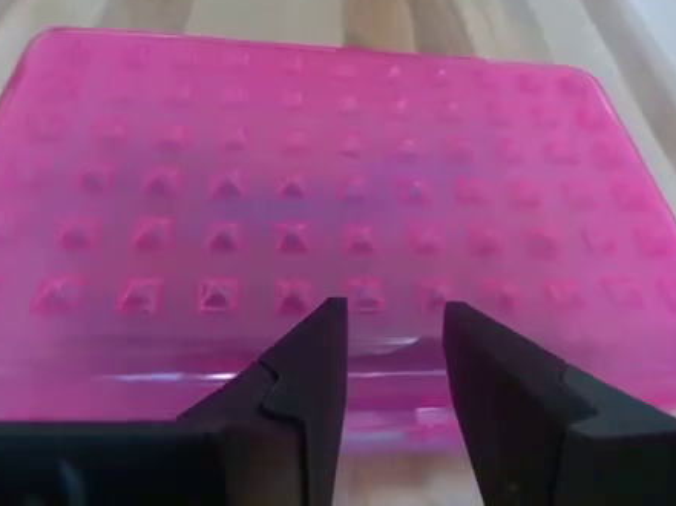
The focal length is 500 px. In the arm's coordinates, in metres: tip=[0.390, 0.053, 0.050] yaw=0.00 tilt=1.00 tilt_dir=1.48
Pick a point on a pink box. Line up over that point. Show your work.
Pink box: at (213, 181)
Going straight down, the gripper lands at: (388, 335)
Offset right in the picture ≈ -0.046 m
Offset up in the picture ≈ 0.040 m
Picture right, in the arm's axes = (cos(yaw), sin(yaw)) = (cos(0.00), sin(0.00)) = (1.000, 0.000)
Picture up, in the arm's axes = (-sin(yaw), cos(yaw)) = (0.000, 1.000)
Move = offset right × picture right + offset up × picture up = -0.046 × (1.000, 0.000) + 0.040 × (0.000, 1.000) = (-0.046, 0.040) m
Target = tip + move = (0.390, 0.053) + (-0.046, 0.040) = (0.344, 0.093) m
Length of the move = √((-0.046)² + 0.040²) = 0.061 m
Lined up already (within 0.02 m)? 0.061 ≥ 0.02, so no
